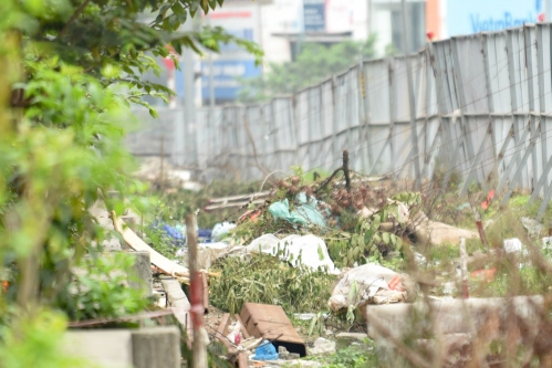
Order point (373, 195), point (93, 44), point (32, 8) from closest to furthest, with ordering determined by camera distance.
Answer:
1. point (32, 8)
2. point (93, 44)
3. point (373, 195)

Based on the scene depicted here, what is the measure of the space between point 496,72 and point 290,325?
63.6ft

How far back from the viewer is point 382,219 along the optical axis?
3376 centimetres

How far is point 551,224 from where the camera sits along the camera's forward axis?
34.6m

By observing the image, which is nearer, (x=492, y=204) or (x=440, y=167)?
(x=492, y=204)

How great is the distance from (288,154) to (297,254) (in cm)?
4528

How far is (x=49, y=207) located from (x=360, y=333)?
15625mm

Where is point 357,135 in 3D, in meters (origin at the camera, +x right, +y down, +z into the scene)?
(1.62, -0.97, 58.42)

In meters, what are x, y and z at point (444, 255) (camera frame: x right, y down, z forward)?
(1.30, 0.56, 22.73)

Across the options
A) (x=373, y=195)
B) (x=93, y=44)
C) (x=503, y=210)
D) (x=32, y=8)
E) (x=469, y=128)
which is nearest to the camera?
(x=32, y=8)

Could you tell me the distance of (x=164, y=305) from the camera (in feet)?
78.8

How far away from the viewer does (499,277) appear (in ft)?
74.0

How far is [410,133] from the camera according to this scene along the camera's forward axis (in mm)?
50571

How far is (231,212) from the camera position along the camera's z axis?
43.6 m

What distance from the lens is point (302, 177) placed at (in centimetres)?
4184

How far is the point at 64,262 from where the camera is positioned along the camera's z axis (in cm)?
1356

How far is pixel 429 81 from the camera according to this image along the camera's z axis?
49.2 meters

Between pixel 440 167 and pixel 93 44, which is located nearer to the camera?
pixel 93 44

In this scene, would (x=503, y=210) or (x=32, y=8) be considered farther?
(x=503, y=210)

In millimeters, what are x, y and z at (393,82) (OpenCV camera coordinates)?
(2096, -1820, 52631)

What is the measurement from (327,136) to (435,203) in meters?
29.9

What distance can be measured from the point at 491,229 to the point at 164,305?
5382mm

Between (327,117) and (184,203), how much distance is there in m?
18.5
